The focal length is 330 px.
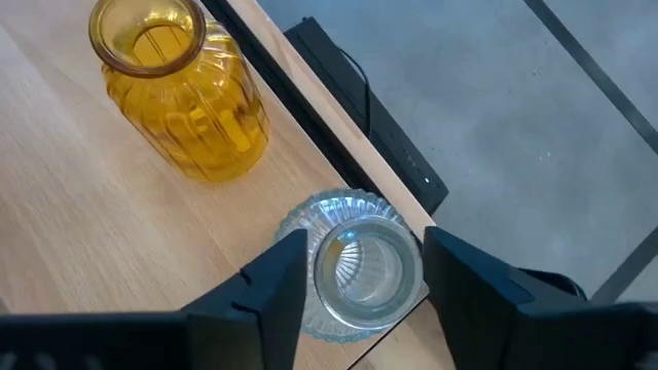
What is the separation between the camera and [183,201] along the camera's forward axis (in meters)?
0.205

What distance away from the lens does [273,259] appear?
0.080 metres

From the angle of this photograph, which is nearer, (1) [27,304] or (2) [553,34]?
(1) [27,304]

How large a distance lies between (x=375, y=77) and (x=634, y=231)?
3.684 feet

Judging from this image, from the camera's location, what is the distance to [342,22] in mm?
1232

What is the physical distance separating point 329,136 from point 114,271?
0.537 feet

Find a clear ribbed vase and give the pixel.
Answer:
(355, 266)

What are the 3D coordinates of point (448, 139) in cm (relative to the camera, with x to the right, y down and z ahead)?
(40.3, -16.6, 119.6)

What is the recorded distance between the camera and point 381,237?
0.102 metres

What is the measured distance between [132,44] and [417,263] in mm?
116

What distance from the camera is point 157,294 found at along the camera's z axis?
0.641ft

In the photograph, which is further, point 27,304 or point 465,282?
point 27,304

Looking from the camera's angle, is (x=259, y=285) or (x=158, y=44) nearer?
(x=259, y=285)

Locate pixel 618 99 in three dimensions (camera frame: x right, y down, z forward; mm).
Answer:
(1128, -345, 1320)

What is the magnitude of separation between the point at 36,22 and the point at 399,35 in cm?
121.0

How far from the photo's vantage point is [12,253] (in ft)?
0.622

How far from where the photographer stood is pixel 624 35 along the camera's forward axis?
1384 millimetres

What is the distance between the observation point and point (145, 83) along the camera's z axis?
0.379ft
